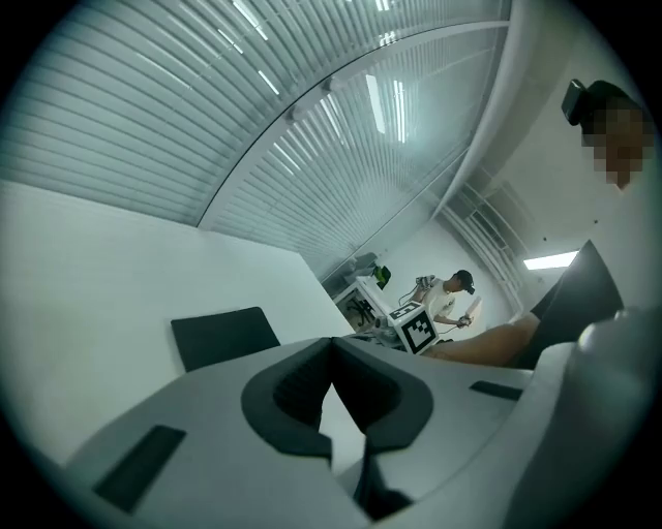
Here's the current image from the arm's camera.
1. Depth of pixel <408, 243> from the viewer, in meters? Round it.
About 3.21 meters
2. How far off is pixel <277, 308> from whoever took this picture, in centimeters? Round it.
About 37 centimeters
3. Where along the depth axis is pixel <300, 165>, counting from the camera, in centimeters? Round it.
About 40 centimeters
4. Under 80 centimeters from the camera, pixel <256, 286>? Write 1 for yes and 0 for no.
1
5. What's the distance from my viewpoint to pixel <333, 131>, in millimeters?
About 358 millimeters
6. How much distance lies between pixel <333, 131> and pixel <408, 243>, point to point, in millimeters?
About 3311 millimeters
